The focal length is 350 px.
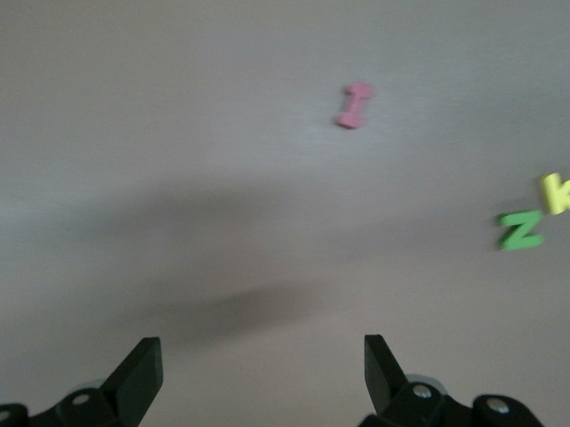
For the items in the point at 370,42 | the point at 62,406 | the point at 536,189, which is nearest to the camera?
the point at 62,406

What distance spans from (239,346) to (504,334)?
0.745ft

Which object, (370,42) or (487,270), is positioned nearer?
(370,42)

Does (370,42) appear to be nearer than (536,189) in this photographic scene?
Yes

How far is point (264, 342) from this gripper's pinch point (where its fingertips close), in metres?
0.13

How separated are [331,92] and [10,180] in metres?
0.25

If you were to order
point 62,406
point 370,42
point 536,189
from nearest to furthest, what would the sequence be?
1. point 62,406
2. point 370,42
3. point 536,189

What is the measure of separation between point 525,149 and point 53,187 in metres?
0.37

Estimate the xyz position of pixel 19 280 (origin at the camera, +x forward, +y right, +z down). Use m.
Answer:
(0.262, -0.206, 0.051)

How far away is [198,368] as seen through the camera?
0.920ft

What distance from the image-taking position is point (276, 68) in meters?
0.25

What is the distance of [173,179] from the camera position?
260 millimetres

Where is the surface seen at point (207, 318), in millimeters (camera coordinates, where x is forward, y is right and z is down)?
(275, -63, 83)

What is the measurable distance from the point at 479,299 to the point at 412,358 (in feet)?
0.25

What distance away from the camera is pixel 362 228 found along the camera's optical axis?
10.80 inches

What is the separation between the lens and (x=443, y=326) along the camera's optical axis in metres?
0.29

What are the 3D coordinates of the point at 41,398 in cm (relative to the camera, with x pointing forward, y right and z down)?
(27.5, -19.8, 14.8)

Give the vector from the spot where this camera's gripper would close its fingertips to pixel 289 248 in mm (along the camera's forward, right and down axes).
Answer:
(109, 12, -33)

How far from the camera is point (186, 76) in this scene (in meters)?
0.25

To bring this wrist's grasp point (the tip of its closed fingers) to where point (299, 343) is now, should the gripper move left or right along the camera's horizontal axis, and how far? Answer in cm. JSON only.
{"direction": "right", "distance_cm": 2.1}

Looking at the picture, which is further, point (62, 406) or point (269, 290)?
point (269, 290)

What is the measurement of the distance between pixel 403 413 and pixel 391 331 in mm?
206

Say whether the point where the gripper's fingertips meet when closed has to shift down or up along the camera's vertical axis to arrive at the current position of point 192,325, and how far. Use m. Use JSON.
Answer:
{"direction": "down", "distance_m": 0.029}

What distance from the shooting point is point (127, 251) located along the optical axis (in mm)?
264

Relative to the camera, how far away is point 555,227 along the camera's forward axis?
0.936 feet

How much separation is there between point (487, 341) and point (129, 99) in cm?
35.0

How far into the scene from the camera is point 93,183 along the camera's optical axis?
10.09 inches
